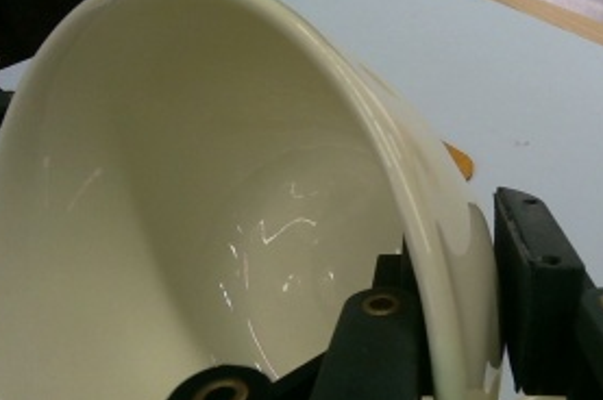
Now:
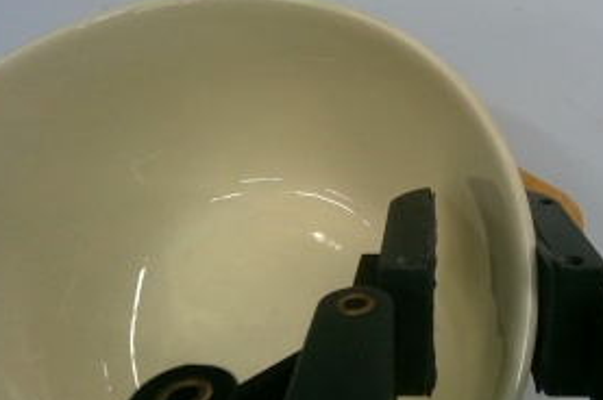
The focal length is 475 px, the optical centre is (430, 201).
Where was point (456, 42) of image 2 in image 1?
[427, 91]
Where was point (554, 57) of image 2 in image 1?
[478, 102]
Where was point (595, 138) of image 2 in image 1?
[492, 138]
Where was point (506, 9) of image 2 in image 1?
[457, 78]
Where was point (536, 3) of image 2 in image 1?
[475, 77]
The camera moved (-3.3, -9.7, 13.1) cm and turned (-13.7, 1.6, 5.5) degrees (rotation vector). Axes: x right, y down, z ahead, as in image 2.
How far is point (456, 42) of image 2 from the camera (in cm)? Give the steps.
In image 1: (427, 91)
Lens distortion: small
Corrected for the turn = (427, 91) rotated by (13.7, -1.6, -5.5) degrees = (396, -37)
Shift in y = -37 − 42 = -79 px
Pixels from centre = -37 − 201 = -238 px
Depth = (focal length × move down − pixels from centre × move ahead) / shift = (475 × (-9.7) − (-238) × 13.1) / (-79) = (-4607.5 − (-3117.8)) / (-79) = -1489.7 / (-79) = 18.9 cm
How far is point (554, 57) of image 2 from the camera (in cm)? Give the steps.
In image 1: (478, 102)
Lens distortion: small
Corrected for the turn = (478, 102) rotated by (13.7, -1.6, -5.5) degrees = (452, -29)
Shift in x = 452 − 554 = -102 px
Pixels from centre = 452 − 430 = 22 px
Depth = (focal length × move right − pixels from centre × move ahead) / shift = (475 × (-3.3) − 22 × 13.1) / (-102) = (-1567.5 − 288.2) / (-102) = -1855.7 / (-102) = 18.2 cm
